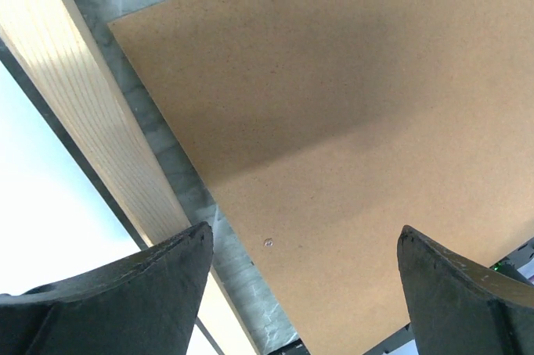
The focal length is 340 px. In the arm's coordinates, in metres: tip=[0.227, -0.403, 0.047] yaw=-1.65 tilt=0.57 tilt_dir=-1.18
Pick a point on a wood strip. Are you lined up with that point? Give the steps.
Wood strip: pixel (43, 29)
Spot straight below the gripper: (279, 196)
Gap right in the image ≈ -0.065 m
Gap up in the image ≈ 0.083 m
Image right, in the arm's axes = (cos(yaw), sin(yaw)) = (cos(-1.65), sin(-1.65)) = (-0.079, -0.997)
Image up, in the arm's axes = (-sin(yaw), cos(yaw)) = (0.997, -0.079)
Move = gap right × image right + gap up × image up = -0.065 × (-0.079, -0.997) + 0.083 × (0.997, -0.079) = (0.088, 0.058) m
Target = tip + move = (0.227, -0.403) + (0.088, 0.058) = (0.315, -0.345) m
Length of the move = √(0.088² + 0.058²) = 0.105 m
Lined up (within 0.02 m)? 0.105 ≥ 0.02, so no
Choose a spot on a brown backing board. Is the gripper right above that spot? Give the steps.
Brown backing board: pixel (370, 116)
Spot straight below the gripper: (279, 196)
Gap right in the image ≈ 0.051 m
Gap up in the image ≈ 0.032 m
Image right, in the arm's axes = (cos(yaw), sin(yaw)) = (cos(-1.65), sin(-1.65)) = (-0.079, -0.997)
Image up, in the arm's axes = (-sin(yaw), cos(yaw)) = (0.997, -0.079)
Move = gap right × image right + gap up × image up = 0.051 × (-0.079, -0.997) + 0.032 × (0.997, -0.079) = (0.028, -0.053) m
Target = tip + move = (0.227, -0.403) + (0.028, -0.053) = (0.255, -0.456) m
Length of the move = √(0.028² + (-0.053)²) = 0.060 m
Lined up (within 0.02 m)? 0.060 ≥ 0.02, so no
